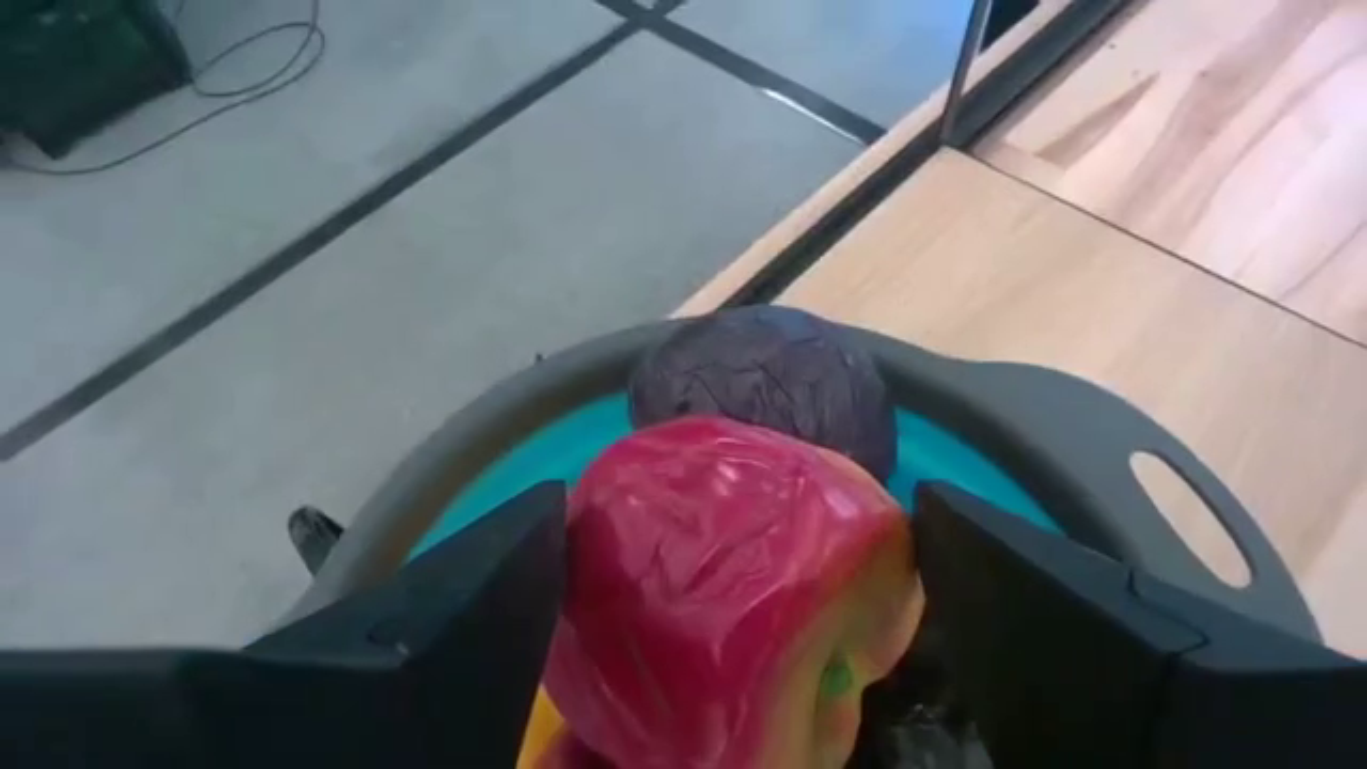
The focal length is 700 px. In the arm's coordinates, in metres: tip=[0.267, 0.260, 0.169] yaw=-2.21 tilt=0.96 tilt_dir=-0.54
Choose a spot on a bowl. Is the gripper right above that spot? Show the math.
Bowl: pixel (1069, 430)
Where the gripper would land: (752, 513)
Gap right in the picture: about 0.076 m
Gap up in the picture: about 0.040 m
Picture right, in the arm's axes = (cos(yaw), sin(yaw)) = (cos(-2.21), sin(-2.21)) = (-0.597, -0.803)
Picture up, in the arm's axes = (-sin(yaw), cos(yaw)) = (0.803, -0.597)
Move = gap right * picture right + gap up * picture up = 0.076 * (-0.597, -0.803) + 0.040 * (0.803, -0.597) = (-0.013, -0.085) m
Goal = tip + move = (0.267, 0.260) + (-0.013, -0.085) = (0.254, 0.175) m
Length of the move = sqrt((-0.013)^2 + (-0.085)^2) = 0.086 m
Lined up (within 0.02 m)? 0.086 >= 0.02, so no
